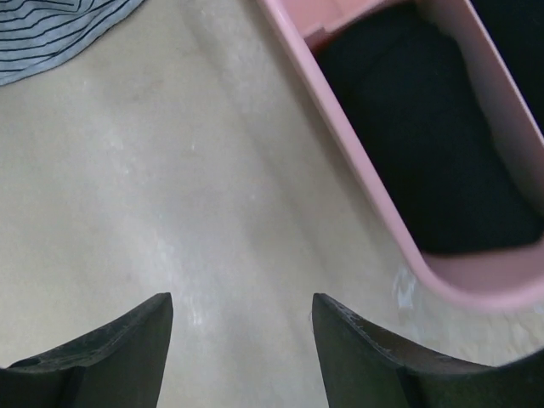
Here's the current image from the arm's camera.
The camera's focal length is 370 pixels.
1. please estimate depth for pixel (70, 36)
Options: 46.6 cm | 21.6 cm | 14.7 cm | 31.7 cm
21.6 cm
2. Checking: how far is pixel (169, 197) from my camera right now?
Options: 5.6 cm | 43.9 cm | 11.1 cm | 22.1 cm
22.1 cm
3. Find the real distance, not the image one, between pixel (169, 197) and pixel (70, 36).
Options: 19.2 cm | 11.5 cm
11.5 cm
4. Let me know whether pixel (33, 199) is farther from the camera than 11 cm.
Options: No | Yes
Yes
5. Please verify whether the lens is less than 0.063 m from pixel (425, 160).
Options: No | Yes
No
